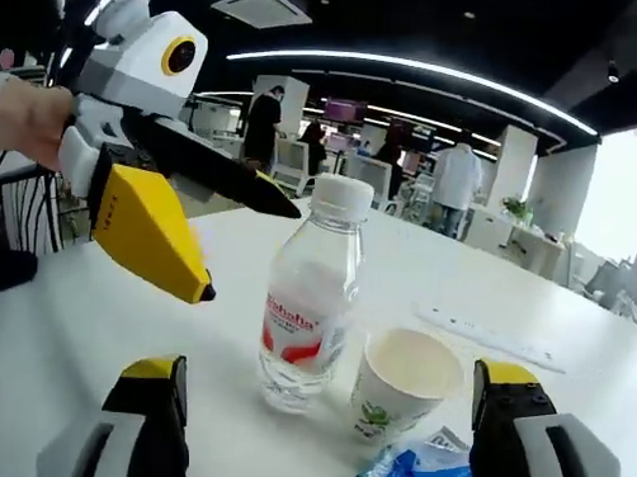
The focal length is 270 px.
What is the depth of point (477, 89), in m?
3.448
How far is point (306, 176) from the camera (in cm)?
263.4
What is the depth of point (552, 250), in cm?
233.3
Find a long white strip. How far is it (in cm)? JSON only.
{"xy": [409, 62], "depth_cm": 312.1}
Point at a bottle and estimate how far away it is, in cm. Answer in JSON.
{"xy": [316, 268], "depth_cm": 13.8}
